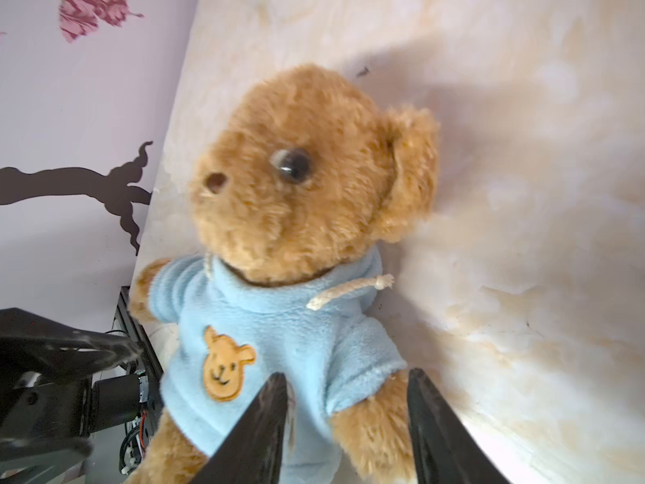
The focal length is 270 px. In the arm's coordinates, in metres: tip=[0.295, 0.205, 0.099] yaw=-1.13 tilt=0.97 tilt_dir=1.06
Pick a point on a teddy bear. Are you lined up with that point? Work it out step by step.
Teddy bear: pixel (314, 178)
Going straight down, the gripper lands at: (437, 352)
Offset right in the image: about -0.019 m
Offset up in the image: about 0.080 m
Image right, in the arm's axes = (cos(yaw), sin(yaw)) = (cos(-1.13), sin(-1.13)) = (0.427, -0.904)
Image up, in the arm's axes = (-sin(yaw), cos(yaw)) = (0.904, 0.427)
Move = offset right * image right + offset up * image up = -0.019 * (0.427, -0.904) + 0.080 * (0.904, 0.427) = (0.064, 0.051) m
New position = tip + move = (0.295, 0.205) + (0.064, 0.051) = (0.359, 0.256) m
Length of the move = sqrt(0.064^2 + 0.051^2) = 0.082 m
Lined up (within 0.02 m)? 0.082 >= 0.02, so no
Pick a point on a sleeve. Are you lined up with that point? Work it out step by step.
Sleeve: pixel (365, 360)
Going straight down, the gripper lands at: (437, 352)
Offset right in the image: about -0.021 m
Offset up in the image: about 0.000 m
Image right, in the arm's axes = (cos(yaw), sin(yaw)) = (cos(-1.13), sin(-1.13)) = (0.427, -0.904)
Image up, in the arm's axes = (-sin(yaw), cos(yaw)) = (0.904, 0.427)
Move = offset right * image right + offset up * image up = -0.021 * (0.427, -0.904) + 0.000 * (0.904, 0.427) = (-0.009, 0.019) m
New position = tip + move = (0.295, 0.205) + (-0.009, 0.019) = (0.286, 0.224) m
Length of the move = sqrt((-0.009)^2 + 0.019^2) = 0.021 m
Lined up (within 0.02 m)? 0.021 >= 0.02, so no
